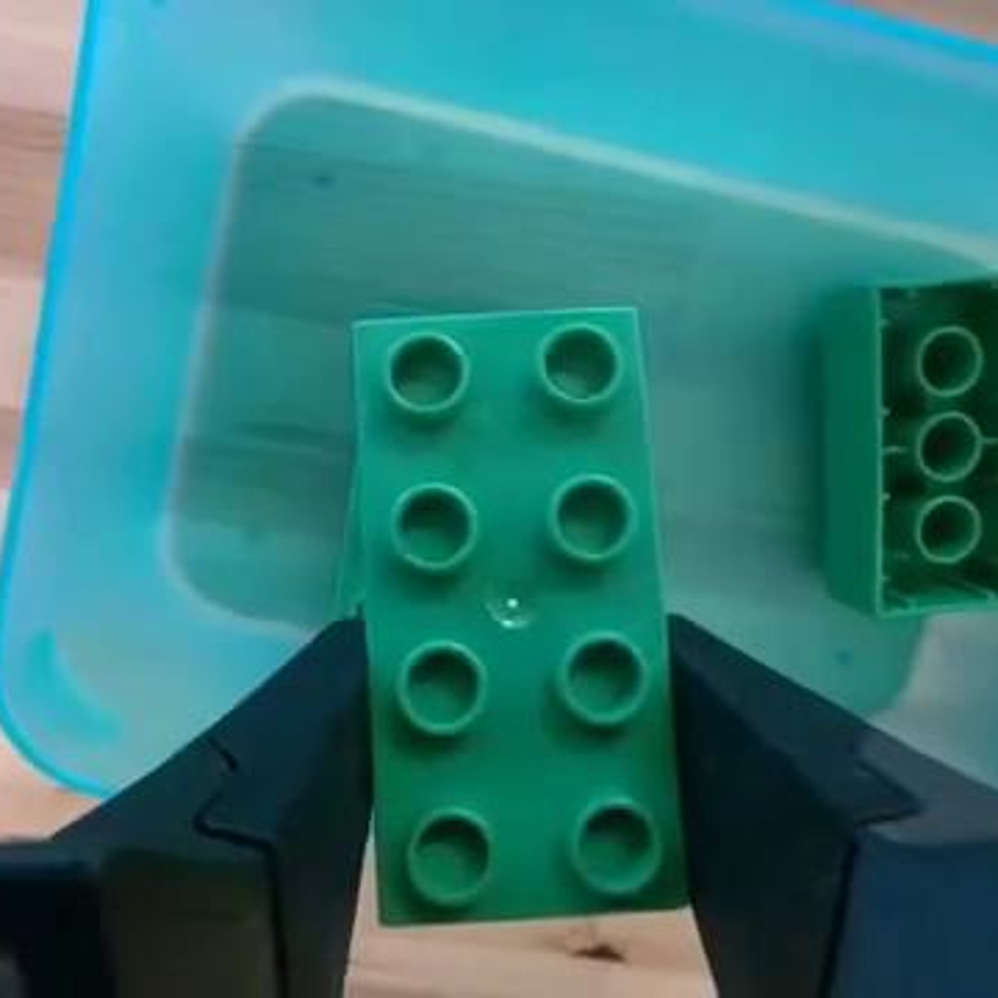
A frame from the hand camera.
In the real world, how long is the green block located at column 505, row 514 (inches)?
2.5
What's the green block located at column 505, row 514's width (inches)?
1.2
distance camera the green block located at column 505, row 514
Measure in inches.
3.8
